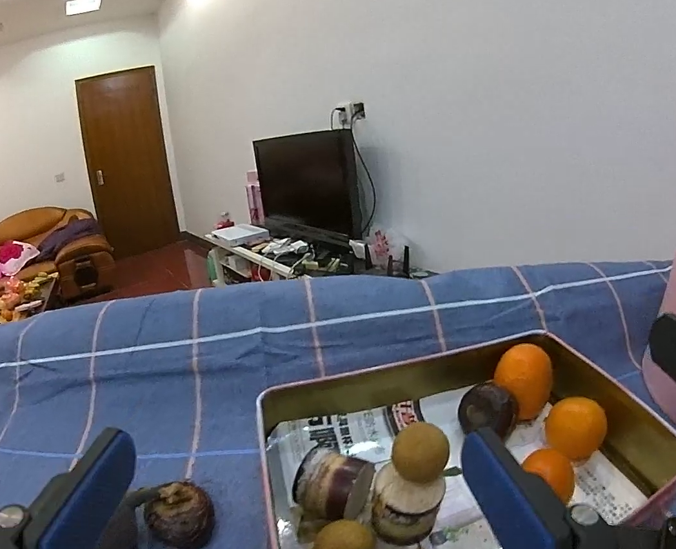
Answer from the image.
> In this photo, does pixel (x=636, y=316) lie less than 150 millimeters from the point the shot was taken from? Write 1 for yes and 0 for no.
0
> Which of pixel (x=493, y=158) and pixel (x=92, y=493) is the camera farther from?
pixel (x=493, y=158)
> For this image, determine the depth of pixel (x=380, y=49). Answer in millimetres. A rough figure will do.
1372 millimeters
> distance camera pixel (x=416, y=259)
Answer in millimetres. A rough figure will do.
1530 millimeters
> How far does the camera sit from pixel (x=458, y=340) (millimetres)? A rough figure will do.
277 millimeters
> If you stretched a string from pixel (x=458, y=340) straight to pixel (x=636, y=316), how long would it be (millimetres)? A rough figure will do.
189 millimeters
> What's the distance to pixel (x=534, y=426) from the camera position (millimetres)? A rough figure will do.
222 millimeters
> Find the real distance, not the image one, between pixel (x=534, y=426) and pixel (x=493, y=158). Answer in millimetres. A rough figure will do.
1094 millimeters
